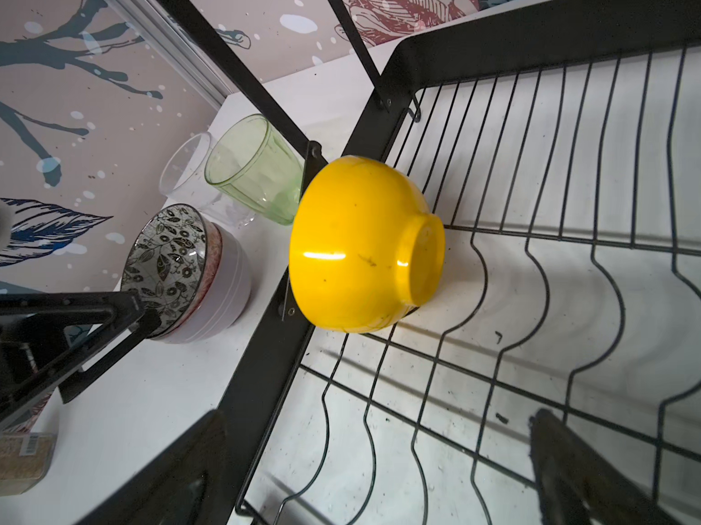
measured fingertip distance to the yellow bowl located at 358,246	83 mm.
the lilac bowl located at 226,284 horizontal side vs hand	Left.
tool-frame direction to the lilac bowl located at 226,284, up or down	Down.
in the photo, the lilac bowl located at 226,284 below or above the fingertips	Above.
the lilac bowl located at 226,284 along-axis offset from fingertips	176 mm.
